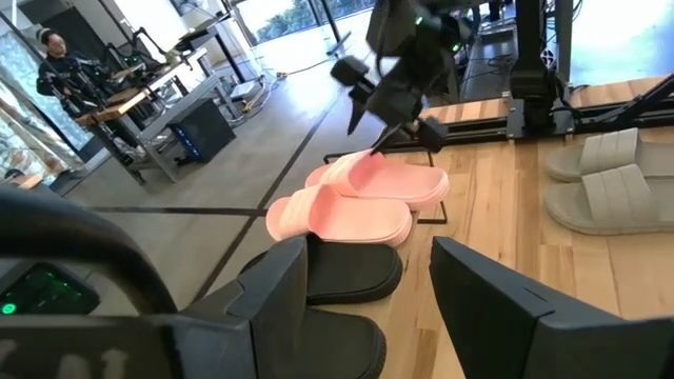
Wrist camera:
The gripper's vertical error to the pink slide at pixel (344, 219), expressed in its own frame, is 0.157 m down.
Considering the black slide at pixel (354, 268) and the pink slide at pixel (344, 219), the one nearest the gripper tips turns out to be the black slide.
